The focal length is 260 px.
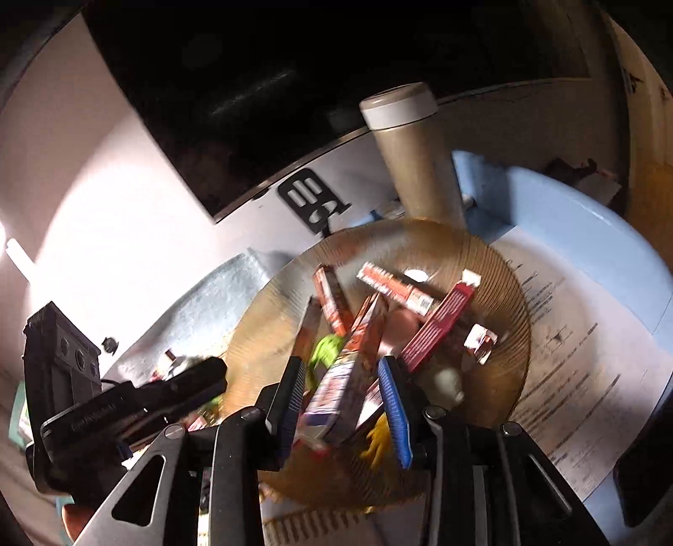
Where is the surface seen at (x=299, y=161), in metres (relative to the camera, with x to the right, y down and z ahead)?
(-0.044, -0.150, 0.255)

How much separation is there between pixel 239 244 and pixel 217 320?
0.13 meters

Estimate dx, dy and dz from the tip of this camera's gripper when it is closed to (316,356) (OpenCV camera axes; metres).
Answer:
(-0.023, 0.018, 0.109)

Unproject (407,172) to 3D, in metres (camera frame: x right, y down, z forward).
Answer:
(0.065, -0.120, 0.222)

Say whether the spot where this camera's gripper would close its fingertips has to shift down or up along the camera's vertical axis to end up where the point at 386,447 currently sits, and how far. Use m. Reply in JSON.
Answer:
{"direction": "down", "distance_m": 0.073}

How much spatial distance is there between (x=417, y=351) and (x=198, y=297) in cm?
34.1

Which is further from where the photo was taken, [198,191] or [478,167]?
[478,167]

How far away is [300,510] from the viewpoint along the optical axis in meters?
0.18

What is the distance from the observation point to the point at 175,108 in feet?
0.56

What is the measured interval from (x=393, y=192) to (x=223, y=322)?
356 millimetres

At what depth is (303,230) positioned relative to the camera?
0.42m

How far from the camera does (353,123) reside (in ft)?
0.79

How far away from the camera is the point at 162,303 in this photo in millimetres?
395

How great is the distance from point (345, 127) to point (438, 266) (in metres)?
0.18

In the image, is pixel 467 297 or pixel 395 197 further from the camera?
pixel 395 197

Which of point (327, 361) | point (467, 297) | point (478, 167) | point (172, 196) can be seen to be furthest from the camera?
point (172, 196)

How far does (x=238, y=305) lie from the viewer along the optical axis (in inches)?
14.94

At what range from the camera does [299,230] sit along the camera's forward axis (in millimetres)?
417

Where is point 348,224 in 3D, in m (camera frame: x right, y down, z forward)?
(0.014, -0.124, 0.426)

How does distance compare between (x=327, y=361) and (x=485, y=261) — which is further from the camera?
(x=327, y=361)

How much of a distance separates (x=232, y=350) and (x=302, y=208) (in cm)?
21.2

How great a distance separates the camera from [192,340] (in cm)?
37.8

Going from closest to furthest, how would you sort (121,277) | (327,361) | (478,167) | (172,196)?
(327,361) < (478,167) < (172,196) < (121,277)

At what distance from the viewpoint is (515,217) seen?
26.6 centimetres

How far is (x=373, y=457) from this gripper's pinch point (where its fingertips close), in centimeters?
9.5

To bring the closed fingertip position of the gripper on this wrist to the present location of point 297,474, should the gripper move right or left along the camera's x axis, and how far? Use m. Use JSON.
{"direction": "left", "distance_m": 0.032}

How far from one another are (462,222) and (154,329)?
1.556 ft
